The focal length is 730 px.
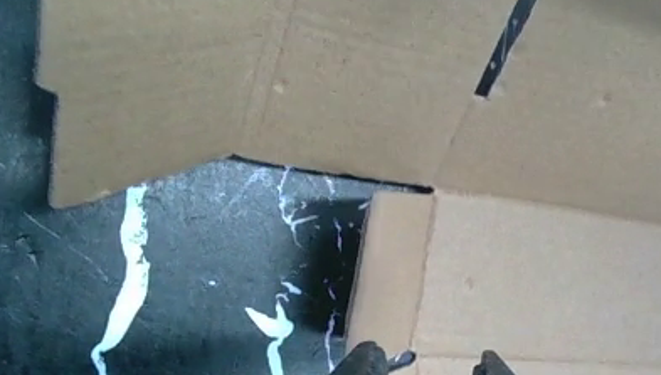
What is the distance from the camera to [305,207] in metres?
0.198

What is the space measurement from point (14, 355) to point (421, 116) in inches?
4.48

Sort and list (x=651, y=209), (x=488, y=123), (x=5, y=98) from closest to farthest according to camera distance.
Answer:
1. (x=5, y=98)
2. (x=488, y=123)
3. (x=651, y=209)

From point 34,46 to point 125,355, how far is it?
0.242 feet

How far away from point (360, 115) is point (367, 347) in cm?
6.8

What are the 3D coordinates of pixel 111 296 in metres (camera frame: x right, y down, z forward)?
(-0.052, 0.027, 0.181)

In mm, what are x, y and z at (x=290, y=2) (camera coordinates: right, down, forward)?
(-8, -40, 170)

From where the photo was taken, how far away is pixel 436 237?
0.207 metres

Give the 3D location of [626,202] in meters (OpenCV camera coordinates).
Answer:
(0.094, 0.004, 0.222)

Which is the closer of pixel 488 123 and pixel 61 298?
pixel 61 298

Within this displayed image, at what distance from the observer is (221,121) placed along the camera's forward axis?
0.601 feet

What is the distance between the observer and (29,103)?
6.98 inches

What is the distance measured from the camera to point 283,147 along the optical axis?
194 millimetres

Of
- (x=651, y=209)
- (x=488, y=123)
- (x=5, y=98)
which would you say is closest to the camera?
(x=5, y=98)

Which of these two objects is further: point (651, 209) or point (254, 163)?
point (651, 209)

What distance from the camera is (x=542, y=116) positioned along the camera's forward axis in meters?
0.201

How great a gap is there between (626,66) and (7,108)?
0.155m

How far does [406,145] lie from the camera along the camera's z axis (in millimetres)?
199

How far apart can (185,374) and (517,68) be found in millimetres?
117

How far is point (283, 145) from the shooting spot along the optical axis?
19.3cm

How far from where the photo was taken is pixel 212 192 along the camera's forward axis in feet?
0.624

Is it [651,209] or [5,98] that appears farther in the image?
[651,209]

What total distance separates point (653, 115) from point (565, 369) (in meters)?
0.084
